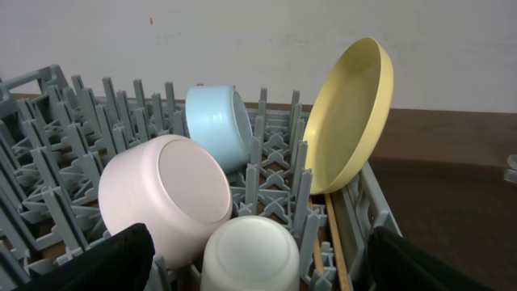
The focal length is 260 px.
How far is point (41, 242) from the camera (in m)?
0.26
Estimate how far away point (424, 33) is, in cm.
54.7
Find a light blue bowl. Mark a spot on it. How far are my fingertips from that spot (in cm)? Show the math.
Where the fingertips would meet: pixel (257, 238), depth ≈ 9.5 cm
Light blue bowl: pixel (218, 120), depth ≈ 28.6 cm
Forward = object depth - fingertip depth = 28.6 - 9.5 = 19.1 cm
Right of the fingertips ≈ -4.5 cm
Down from the fingertips ≈ -6.2 cm
Total distance = √(forward² + right² + down²) = √(19.1² + (-4.5)² + (-6.2)²) = 20.6 cm
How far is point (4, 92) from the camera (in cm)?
37.4
